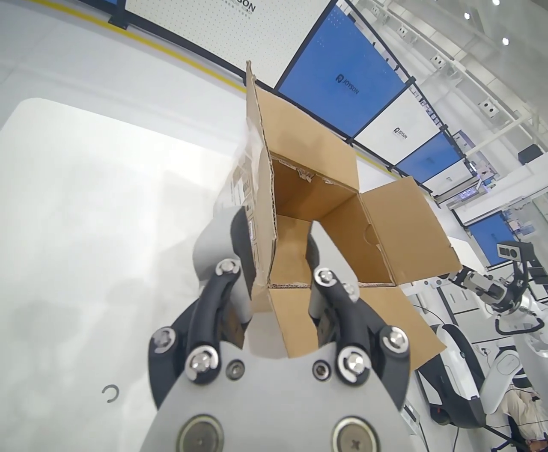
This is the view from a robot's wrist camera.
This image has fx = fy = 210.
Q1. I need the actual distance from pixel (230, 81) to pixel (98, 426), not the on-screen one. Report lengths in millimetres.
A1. 2583

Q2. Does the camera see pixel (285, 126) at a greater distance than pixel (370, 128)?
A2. No.

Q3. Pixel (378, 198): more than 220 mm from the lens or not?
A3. Yes.

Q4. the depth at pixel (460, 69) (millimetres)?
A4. 4462

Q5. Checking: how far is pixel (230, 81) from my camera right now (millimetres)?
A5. 2089

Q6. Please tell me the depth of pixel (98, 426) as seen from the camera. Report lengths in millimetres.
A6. 197

